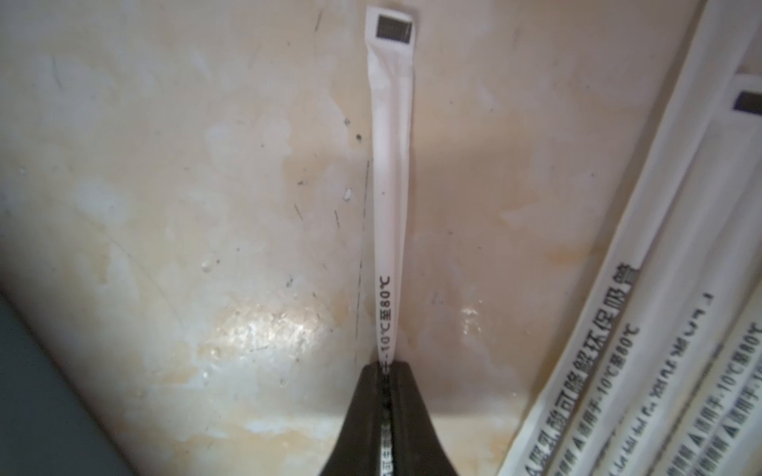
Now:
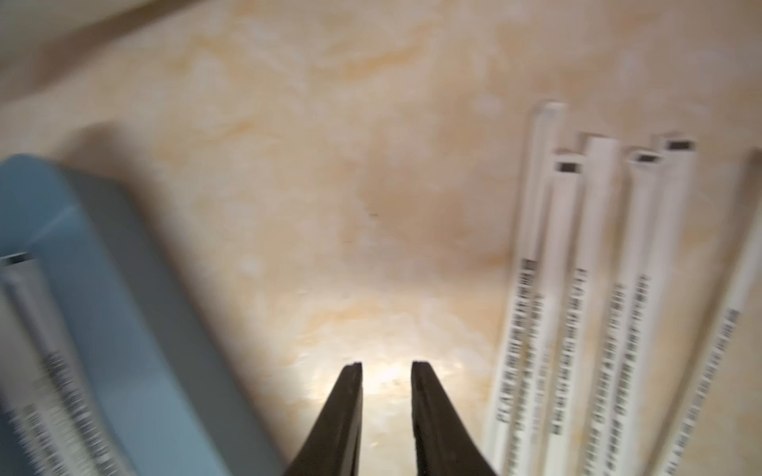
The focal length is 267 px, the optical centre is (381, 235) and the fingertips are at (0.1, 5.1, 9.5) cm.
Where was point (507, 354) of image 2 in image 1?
[552, 410]
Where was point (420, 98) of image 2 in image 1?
out of view
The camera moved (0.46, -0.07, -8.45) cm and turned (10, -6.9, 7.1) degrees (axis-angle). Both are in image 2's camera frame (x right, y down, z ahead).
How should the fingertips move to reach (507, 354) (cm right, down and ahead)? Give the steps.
In image 1: (552, 410)
Lens distortion: small
Without the rotation = (552, 410) rotated by (-10, 6.9, -7.1) degrees = (663, 479)
Shift in x = 663 − 507 = 156 px
Pixels from centre = 663 − 381 = 282 px
Depth = (focal length × move right − pixels from centre × move ahead) / shift = (267 × 0.46 − 282 × (-8.45)) / 156 = (122.82 − (-2382.9)) / 156 = 2505.72 / 156 = 16.1 cm
Right of the camera ≈ 7.5 cm
Down from the camera ≈ 6.7 cm
Offset = (right, down, depth) − fingertips = (7.5, 6.7, 16.1) − (0.1, 5.1, 9.5) = (7.4, 1.6, 6.6) cm
Between the fingers? no
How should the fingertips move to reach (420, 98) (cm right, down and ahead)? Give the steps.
In image 1: out of view, so can't triangulate
Estimated depth ≈ 16.8 cm
Right of the camera ≈ 2.4 cm
Down from the camera ≈ -8.0 cm
Offset = (right, down, depth) − fingertips = (2.4, -8.0, 16.8) − (0.1, 5.1, 9.5) = (2.3, -13.1, 7.3) cm
Between the fingers? no
